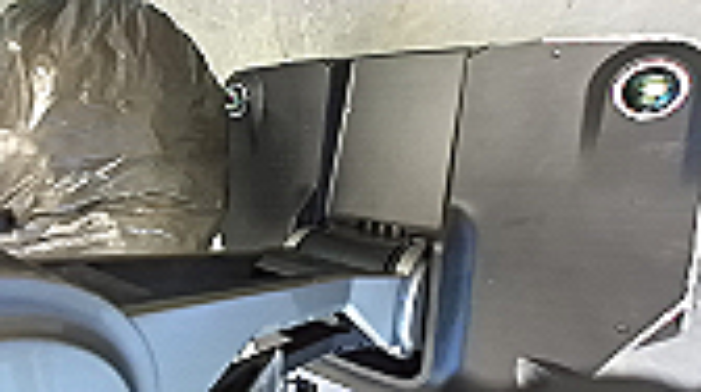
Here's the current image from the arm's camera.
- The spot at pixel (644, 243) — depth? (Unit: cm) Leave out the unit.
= 35.3
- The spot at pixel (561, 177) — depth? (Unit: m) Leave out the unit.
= 0.386
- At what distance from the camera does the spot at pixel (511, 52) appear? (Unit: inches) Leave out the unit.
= 16.1
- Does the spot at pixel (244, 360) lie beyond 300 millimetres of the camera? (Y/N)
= N
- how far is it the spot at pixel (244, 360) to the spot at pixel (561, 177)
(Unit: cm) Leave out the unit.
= 34.9
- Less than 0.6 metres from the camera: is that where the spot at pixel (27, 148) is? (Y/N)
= Y
